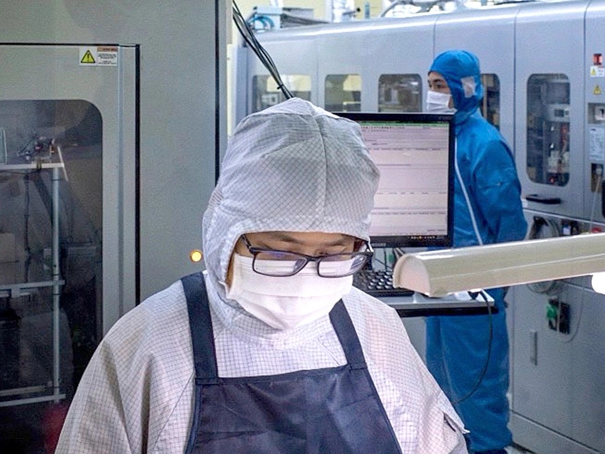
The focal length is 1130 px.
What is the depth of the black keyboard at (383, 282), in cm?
292.2
